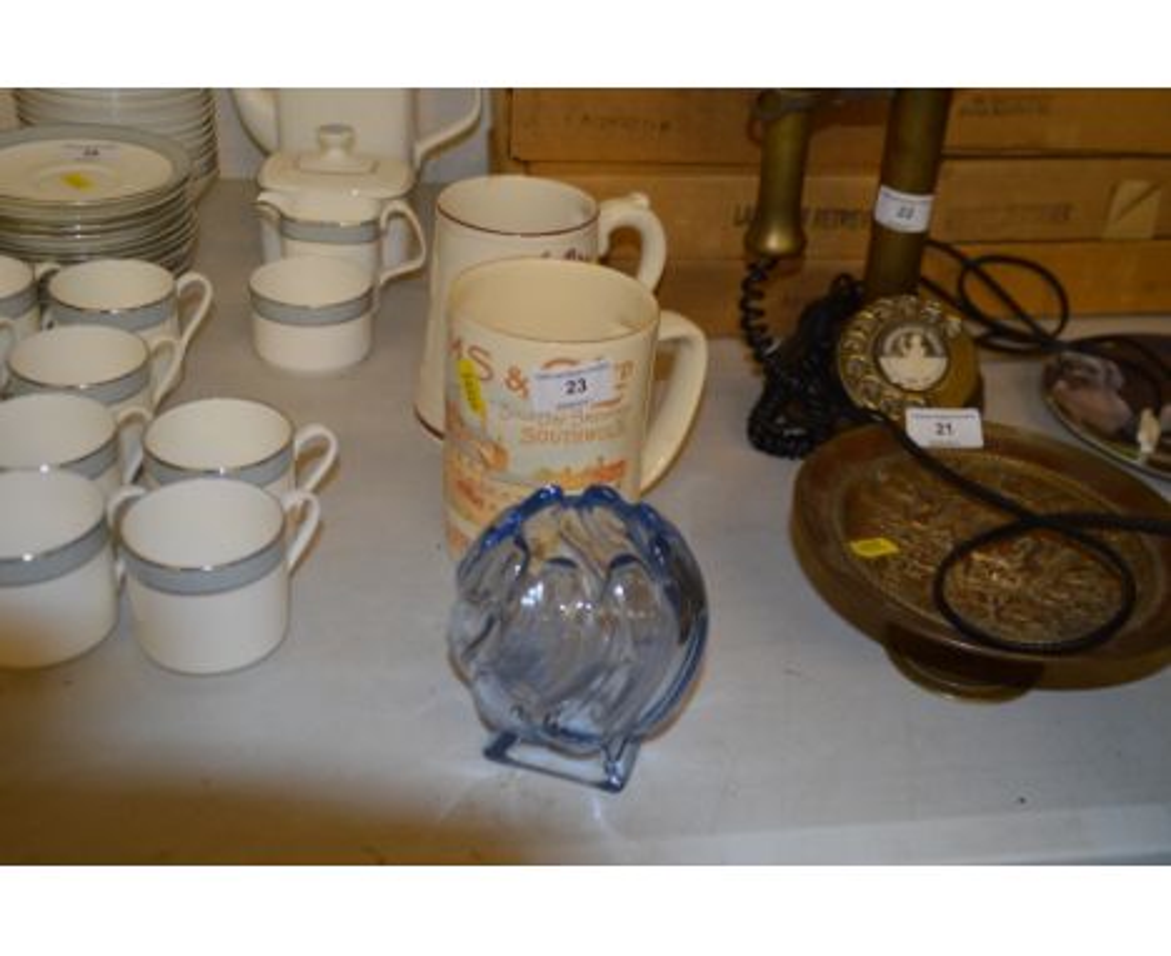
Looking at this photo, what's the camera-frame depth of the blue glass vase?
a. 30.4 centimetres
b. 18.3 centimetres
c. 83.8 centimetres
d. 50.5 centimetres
c
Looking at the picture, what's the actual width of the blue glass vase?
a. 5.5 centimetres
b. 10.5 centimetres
b
